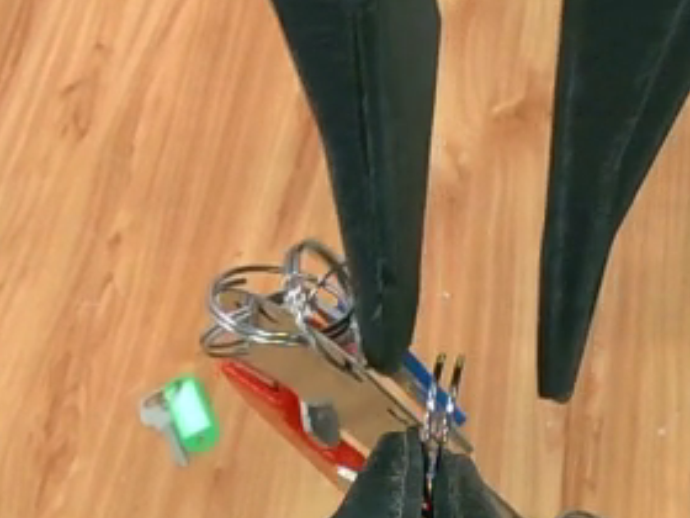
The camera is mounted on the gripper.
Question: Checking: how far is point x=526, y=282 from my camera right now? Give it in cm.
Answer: Maybe 55.8 cm.

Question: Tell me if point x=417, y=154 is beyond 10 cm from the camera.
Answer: Yep

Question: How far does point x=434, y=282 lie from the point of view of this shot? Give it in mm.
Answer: 572 mm, roughly.

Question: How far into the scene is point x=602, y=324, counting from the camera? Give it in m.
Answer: 0.533 m.

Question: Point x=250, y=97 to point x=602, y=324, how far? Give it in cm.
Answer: About 29.2 cm apart.

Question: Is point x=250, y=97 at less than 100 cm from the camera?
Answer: Yep

